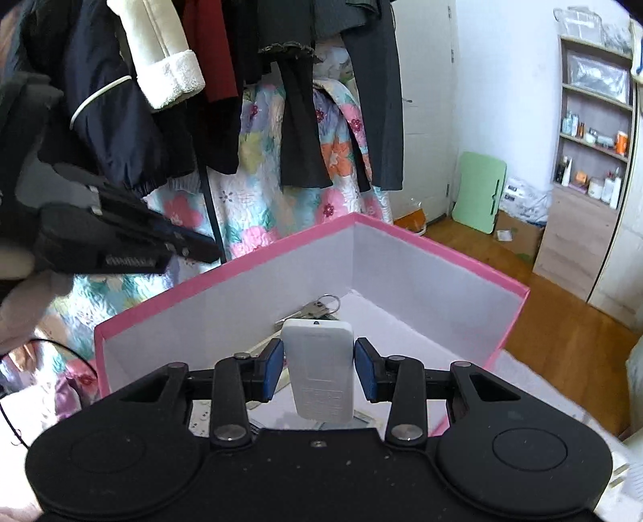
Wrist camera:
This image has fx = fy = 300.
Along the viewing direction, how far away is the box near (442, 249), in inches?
Maybe 10.1 in.
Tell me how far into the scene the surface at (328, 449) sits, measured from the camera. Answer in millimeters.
Depth: 53 mm.
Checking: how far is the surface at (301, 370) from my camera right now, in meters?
It's 0.142 m away.
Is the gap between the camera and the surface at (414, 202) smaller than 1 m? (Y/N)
N
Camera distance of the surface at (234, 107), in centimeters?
55.7 cm from the camera.
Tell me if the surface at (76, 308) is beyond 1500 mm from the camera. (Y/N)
N
